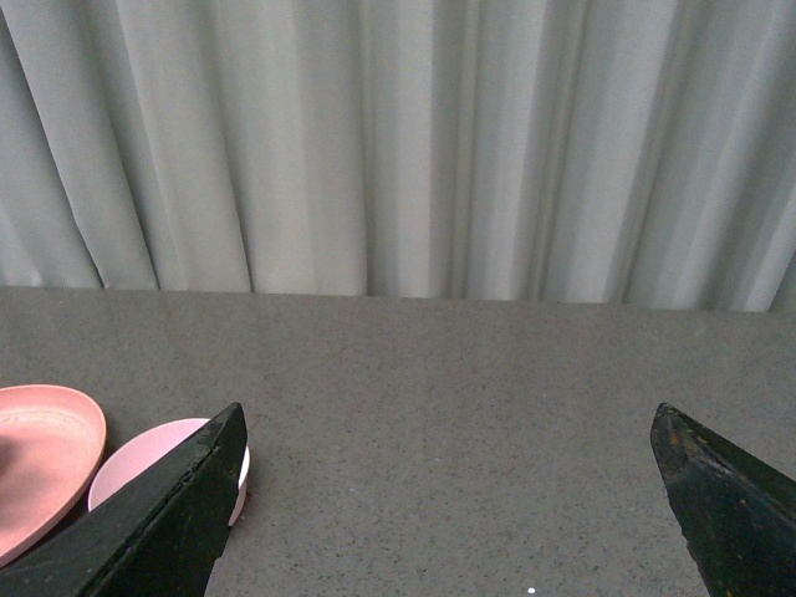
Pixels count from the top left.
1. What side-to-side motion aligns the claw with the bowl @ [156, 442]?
It's 9in left.
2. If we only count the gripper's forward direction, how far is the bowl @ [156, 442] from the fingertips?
10in forward.
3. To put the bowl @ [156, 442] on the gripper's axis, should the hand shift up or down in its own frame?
It's down.
